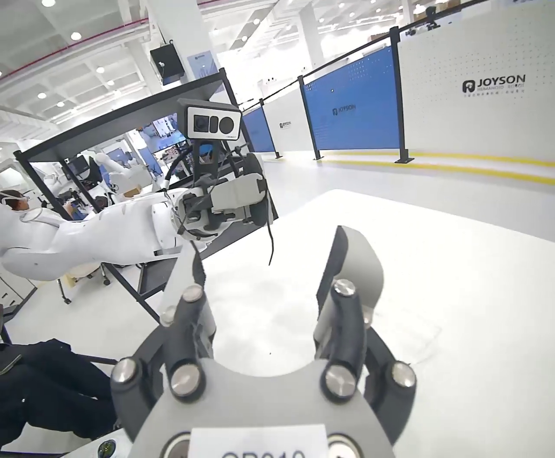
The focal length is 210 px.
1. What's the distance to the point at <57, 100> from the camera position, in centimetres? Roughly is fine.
343
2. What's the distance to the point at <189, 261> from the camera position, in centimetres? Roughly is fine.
10
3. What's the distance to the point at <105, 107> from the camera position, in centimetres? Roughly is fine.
393
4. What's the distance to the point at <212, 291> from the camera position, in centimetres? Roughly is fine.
43
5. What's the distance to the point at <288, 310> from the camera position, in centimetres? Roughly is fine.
35
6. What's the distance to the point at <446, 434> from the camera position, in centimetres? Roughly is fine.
17
